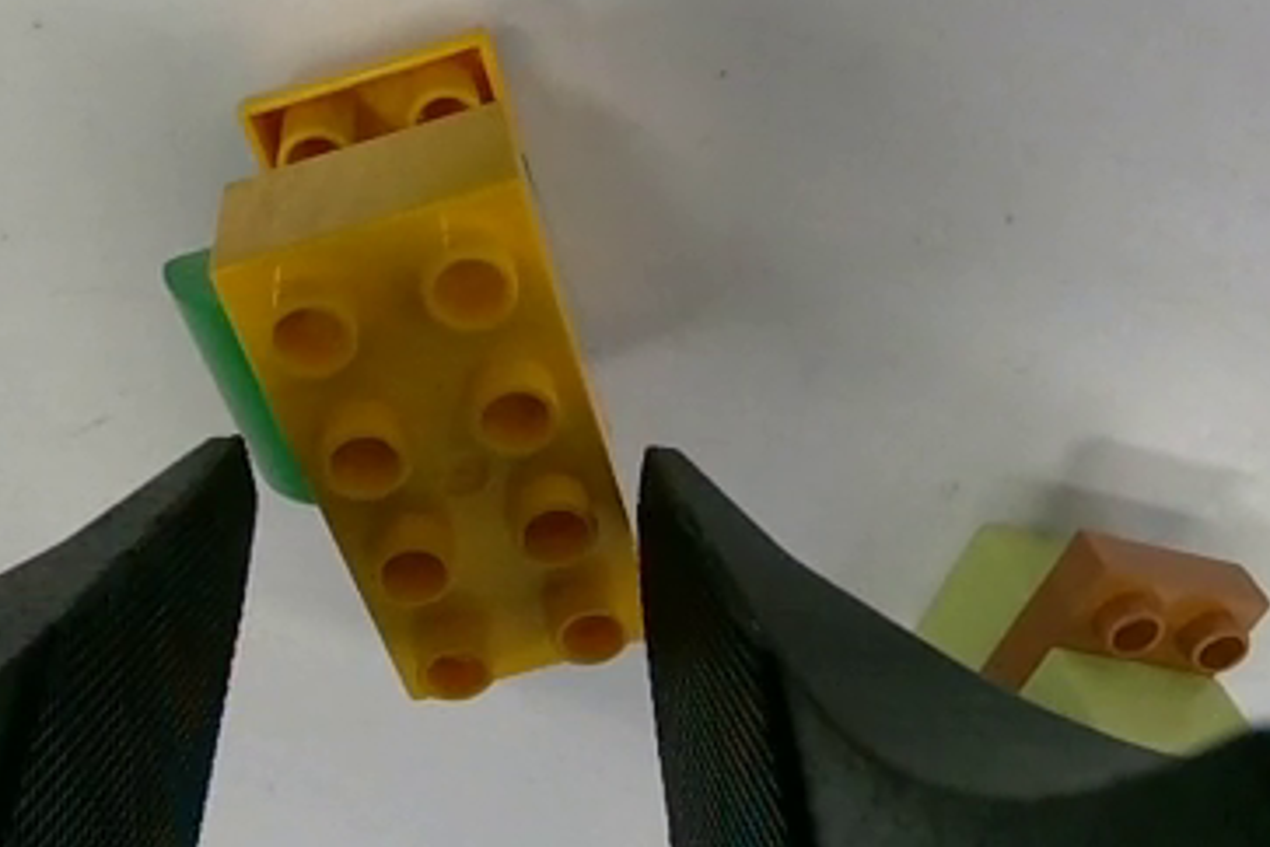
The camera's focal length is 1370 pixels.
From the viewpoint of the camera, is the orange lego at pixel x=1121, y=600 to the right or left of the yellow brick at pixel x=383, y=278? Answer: right
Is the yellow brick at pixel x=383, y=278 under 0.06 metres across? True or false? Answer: true
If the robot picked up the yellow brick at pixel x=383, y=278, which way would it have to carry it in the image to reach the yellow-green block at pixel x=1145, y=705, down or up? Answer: down
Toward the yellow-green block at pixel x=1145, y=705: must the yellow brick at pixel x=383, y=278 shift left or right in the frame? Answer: right
